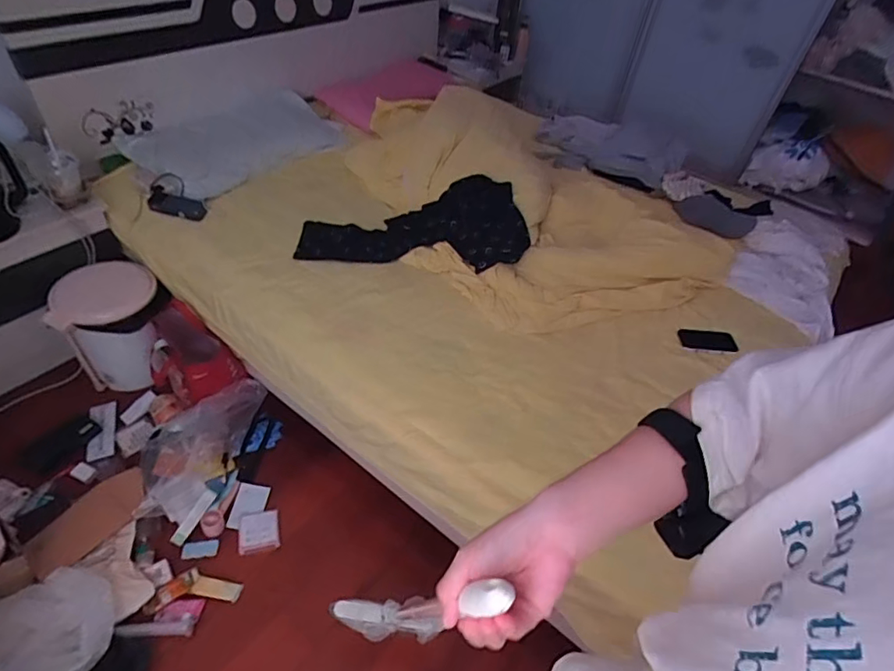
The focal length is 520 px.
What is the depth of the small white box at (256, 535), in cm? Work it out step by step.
Opposite edges: (259, 512), (259, 552)
Actual size: about 10.3 cm
Size in the image = 552 - 512 = 40 px
Distance from the camera = focal length * actual size / size in the image = 520 * 10.3 / 40 = 133.9 cm
